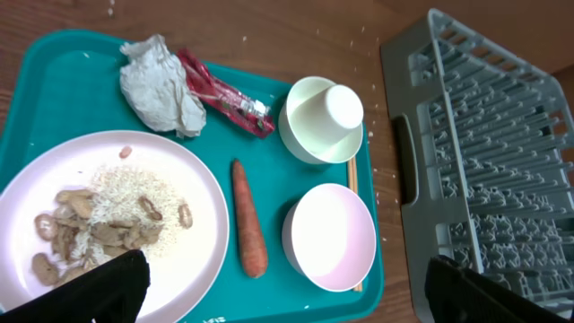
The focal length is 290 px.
Question: Before I go further, how long is the tissue at column 168, row 108 (millimeters)? Just the number.
Answer: 102

Question: Would you mind estimating how wide the tissue at column 168, row 108 is (millimeters)? Just the number.
Answer: 63

Question: Next: the dish rack at column 479, row 111 or the red snack wrapper at column 246, row 111, which is closer to the camera?
Answer: red snack wrapper

Question: What distance separates the teal tray at column 68, row 102 from the camera (millimeters)? Just the number.
Answer: 280

